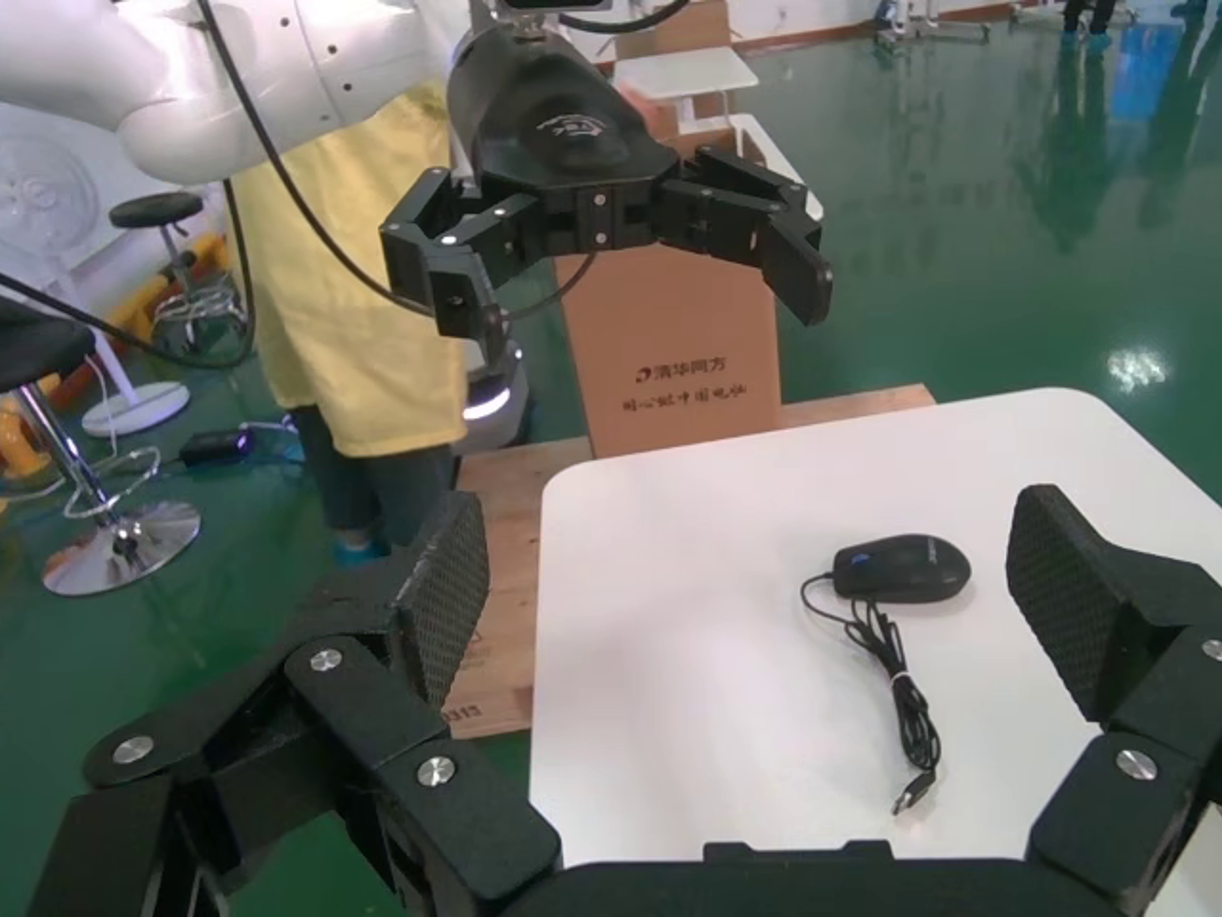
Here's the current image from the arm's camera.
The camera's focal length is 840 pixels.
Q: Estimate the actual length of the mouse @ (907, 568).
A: 9.0 centimetres
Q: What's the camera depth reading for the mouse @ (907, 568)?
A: 54.7 centimetres
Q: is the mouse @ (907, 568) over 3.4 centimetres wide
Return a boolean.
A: True
